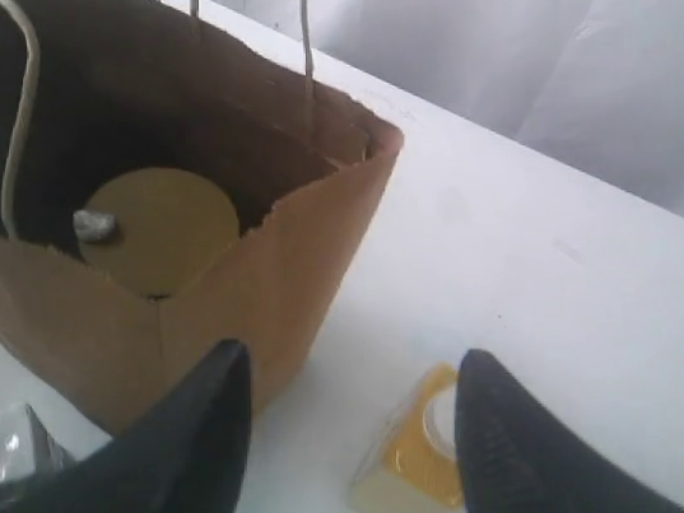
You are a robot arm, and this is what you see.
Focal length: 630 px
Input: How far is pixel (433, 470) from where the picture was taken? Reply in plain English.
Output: It's 36.5 cm away.
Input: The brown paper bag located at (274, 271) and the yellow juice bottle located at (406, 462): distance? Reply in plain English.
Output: They're about 15.3 cm apart.
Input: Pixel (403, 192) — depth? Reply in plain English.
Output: Roughly 64.2 cm from the viewpoint.
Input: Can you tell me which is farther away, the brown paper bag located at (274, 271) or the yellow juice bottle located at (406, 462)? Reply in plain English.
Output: The yellow juice bottle is the more distant one.
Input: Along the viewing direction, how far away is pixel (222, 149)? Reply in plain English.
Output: 40.2 cm or so.
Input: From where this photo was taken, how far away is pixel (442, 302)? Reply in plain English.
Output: Roughly 58.0 cm.
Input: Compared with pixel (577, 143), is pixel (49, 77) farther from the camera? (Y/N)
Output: N.
